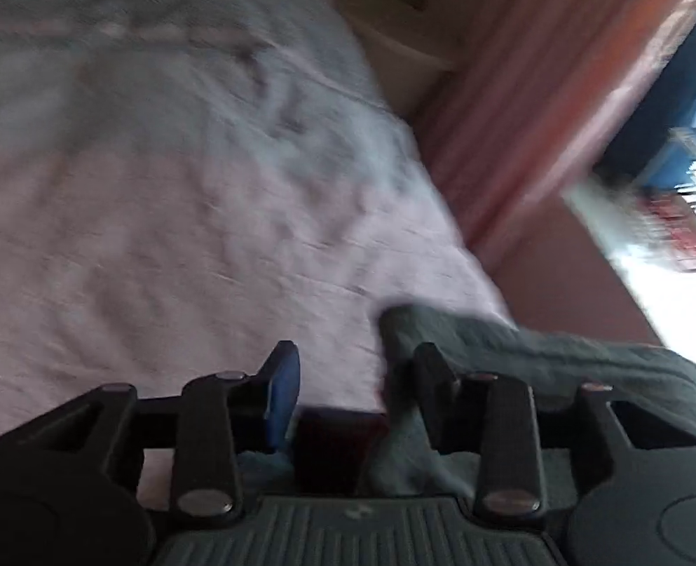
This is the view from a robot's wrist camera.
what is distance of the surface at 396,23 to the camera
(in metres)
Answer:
1.219m.
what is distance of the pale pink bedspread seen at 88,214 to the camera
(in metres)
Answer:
0.424m.
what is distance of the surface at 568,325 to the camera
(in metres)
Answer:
1.188m.
